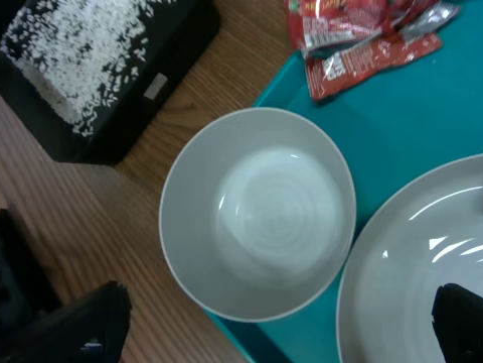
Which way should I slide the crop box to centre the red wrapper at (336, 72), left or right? right
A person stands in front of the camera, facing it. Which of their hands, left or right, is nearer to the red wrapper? left
